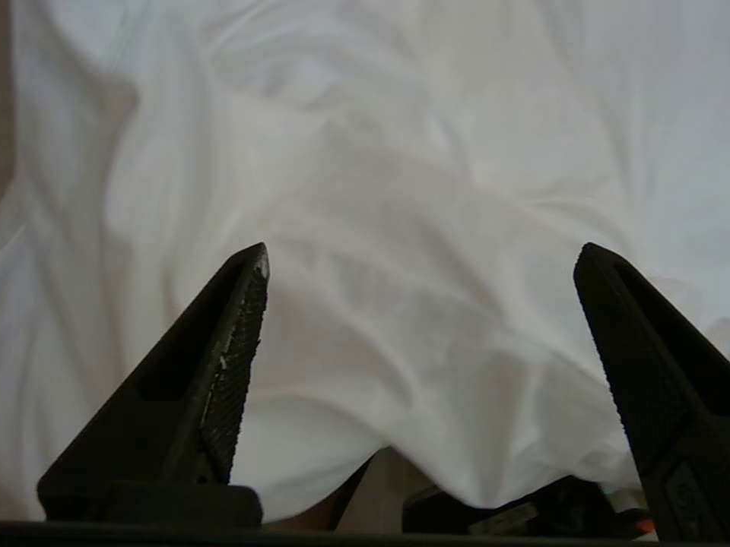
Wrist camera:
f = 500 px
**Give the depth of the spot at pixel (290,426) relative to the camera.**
approximately 260 mm

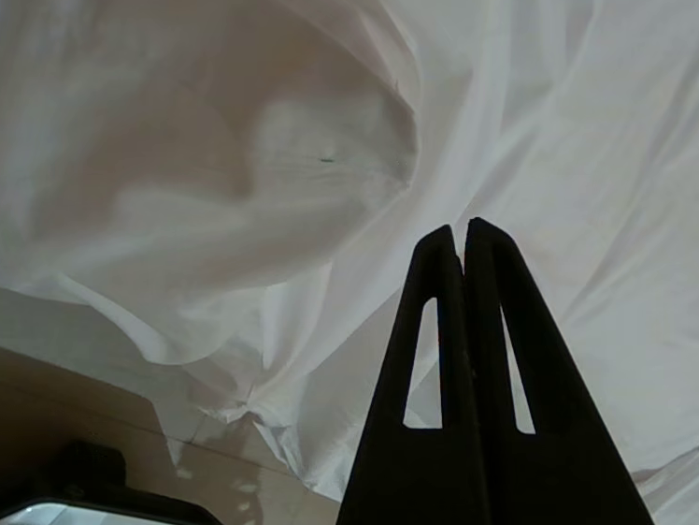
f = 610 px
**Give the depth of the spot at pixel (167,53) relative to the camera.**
approximately 192 mm

